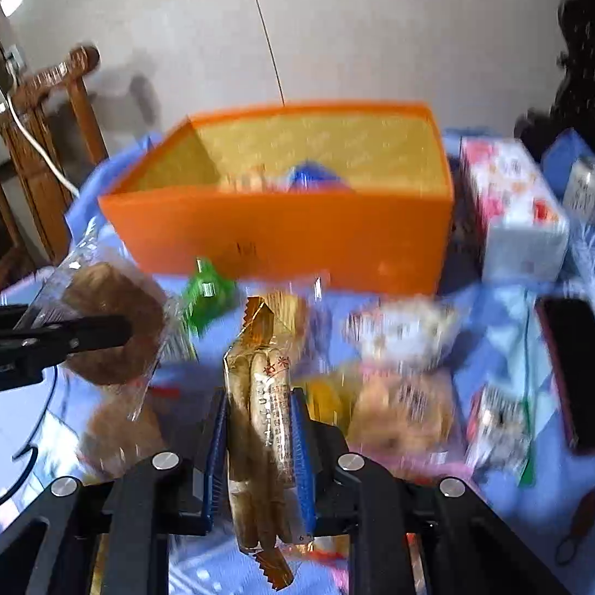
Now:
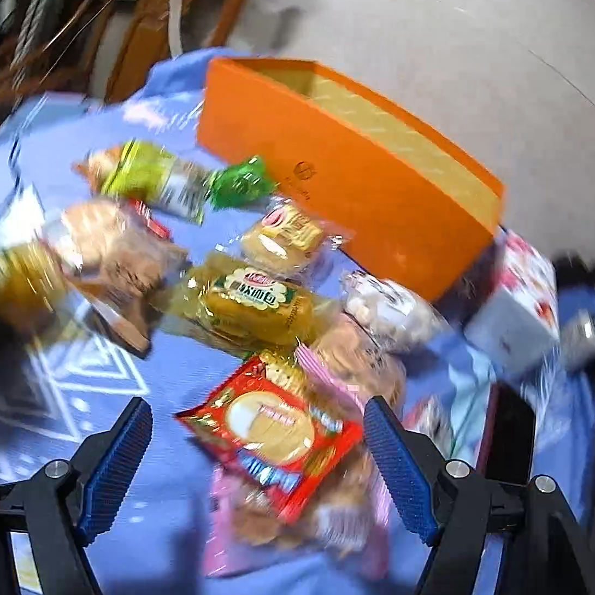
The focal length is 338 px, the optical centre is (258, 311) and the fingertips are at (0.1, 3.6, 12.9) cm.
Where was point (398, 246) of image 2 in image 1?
[373, 260]
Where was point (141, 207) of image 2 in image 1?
[141, 380]
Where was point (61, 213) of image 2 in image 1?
[85, 426]
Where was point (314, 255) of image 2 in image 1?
[306, 324]
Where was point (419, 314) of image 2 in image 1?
[429, 323]
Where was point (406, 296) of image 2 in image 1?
[408, 321]
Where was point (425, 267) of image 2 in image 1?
[410, 262]
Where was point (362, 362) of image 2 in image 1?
[400, 416]
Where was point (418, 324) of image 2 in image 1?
[433, 332]
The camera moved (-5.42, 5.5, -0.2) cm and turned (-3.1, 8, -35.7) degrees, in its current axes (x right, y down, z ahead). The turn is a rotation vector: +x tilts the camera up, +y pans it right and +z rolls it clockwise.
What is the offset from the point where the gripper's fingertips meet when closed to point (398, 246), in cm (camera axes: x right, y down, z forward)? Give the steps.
Match in image 1: (373, 260)
Lens distortion: too large to triangulate
Depth ~ 28.4 cm
Right of the camera ~ 12.7 cm
Down from the camera ~ -5.9 cm
From the fingertips = (right, down, depth) - fingertips = (12.7, -5.9, 28.4) - (0.1, 3.6, 12.9) = (12.6, -9.5, 15.5) cm
Between the fingers? no
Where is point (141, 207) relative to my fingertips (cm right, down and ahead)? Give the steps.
Match in image 1: (141, 380)
Lens distortion: large, but it has little effect on this depth
Corrected for the turn = (141, 380) rotated by (3.1, -8, 35.7) degrees = (74, 265)
Shift in x = 74 - 141 = -67 px
Pixels from centre = 74 - 258 = -184 px
Depth = (focal length * move right - pixels from centre * move ahead) / shift = (338 * (-5.42) - (-184) * (-0.2)) / (-67) = (-1831.96 - 36.8) / (-67) = -1868.76 / (-67) = 27.9 cm
Right of the camera ~ -10.5 cm
Down from the camera ~ -9.4 cm
From the fingertips = (right, down, depth) - fingertips = (-10.5, -9.4, 27.9) - (0.1, 3.6, 12.9) = (-10.6, -13.0, 15.0) cm
Between the fingers? no
